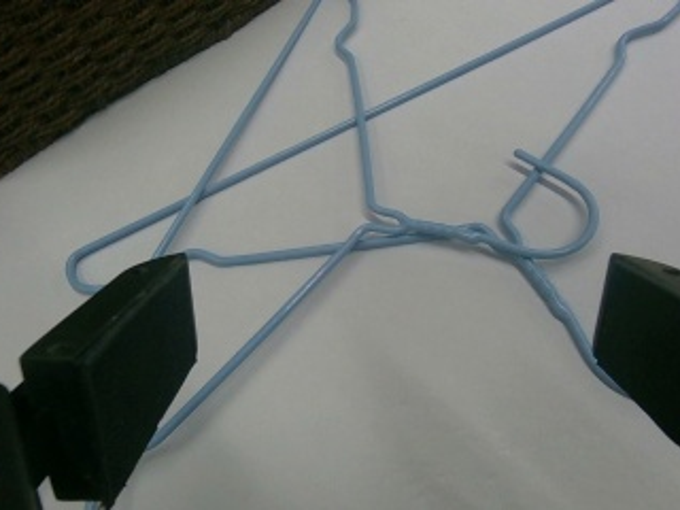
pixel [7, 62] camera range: 26.7 cm
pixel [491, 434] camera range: 17.1 cm
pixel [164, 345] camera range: 8.1 cm
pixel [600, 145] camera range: 22.7 cm
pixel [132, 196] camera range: 27.1 cm
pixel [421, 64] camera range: 28.3 cm
